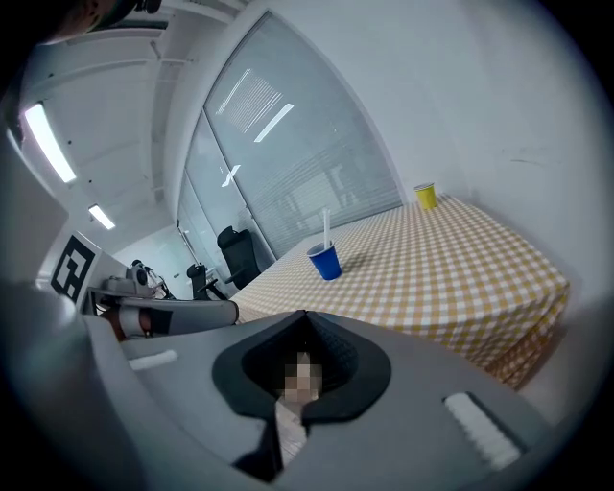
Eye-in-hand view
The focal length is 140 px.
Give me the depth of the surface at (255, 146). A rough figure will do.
88 centimeters
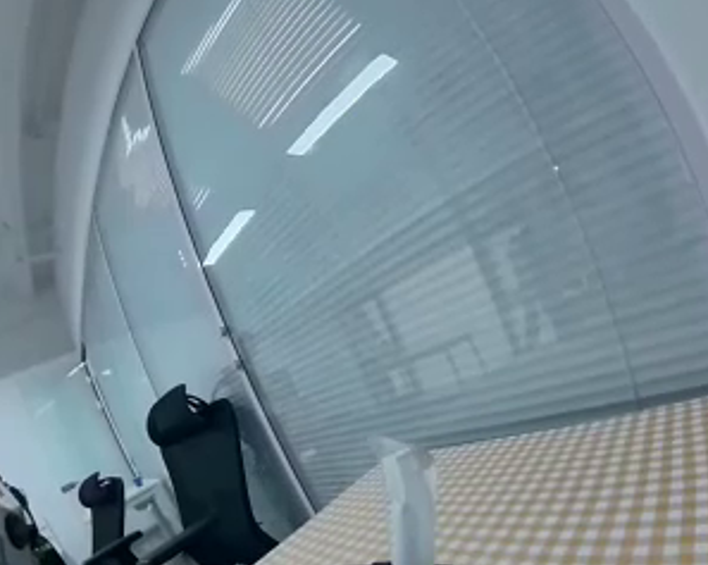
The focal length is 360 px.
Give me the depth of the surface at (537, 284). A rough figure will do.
47 centimeters
